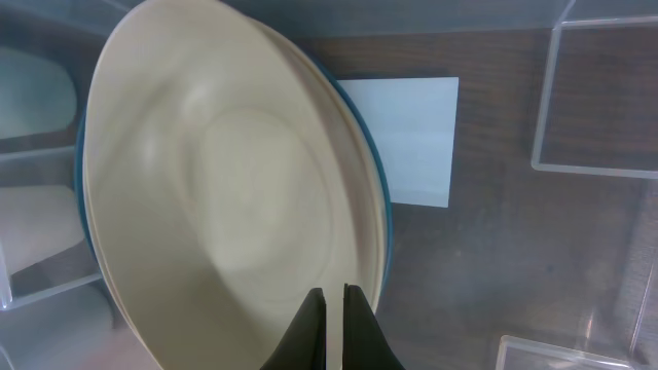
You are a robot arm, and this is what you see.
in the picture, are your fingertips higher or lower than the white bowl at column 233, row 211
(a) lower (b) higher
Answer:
(a) lower
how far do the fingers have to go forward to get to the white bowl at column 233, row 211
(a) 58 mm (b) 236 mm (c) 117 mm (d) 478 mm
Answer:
(c) 117 mm
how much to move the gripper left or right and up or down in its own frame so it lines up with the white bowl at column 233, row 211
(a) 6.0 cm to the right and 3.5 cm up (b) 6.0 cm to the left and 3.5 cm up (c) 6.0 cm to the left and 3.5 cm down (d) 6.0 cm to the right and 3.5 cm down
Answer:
(c) 6.0 cm to the left and 3.5 cm down
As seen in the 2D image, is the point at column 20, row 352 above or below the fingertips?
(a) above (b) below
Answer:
(b) below
